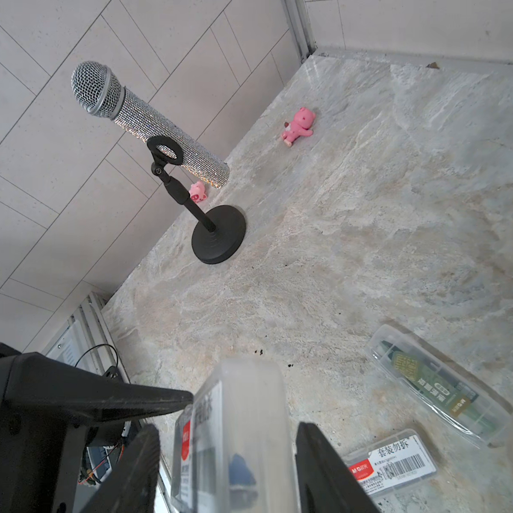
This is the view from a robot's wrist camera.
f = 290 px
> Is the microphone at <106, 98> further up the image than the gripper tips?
Yes.
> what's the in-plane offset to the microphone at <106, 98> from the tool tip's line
141 mm left, 106 mm up.
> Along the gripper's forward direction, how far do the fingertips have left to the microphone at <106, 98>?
305 mm.
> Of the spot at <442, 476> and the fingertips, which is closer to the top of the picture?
The fingertips.
